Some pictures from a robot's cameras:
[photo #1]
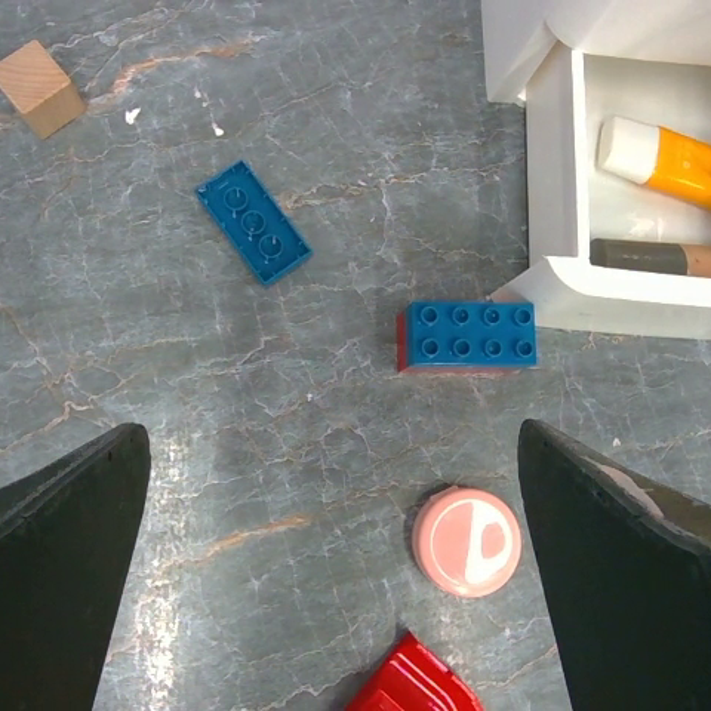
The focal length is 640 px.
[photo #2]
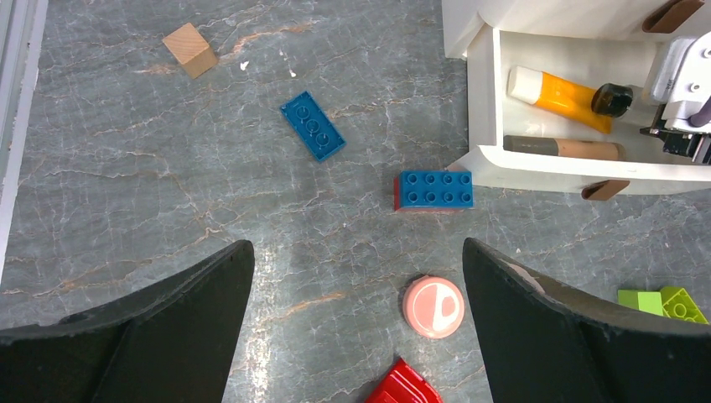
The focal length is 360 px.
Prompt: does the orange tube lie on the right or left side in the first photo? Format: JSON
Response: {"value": "right"}

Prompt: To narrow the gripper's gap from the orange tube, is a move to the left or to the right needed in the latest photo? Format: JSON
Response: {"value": "right"}

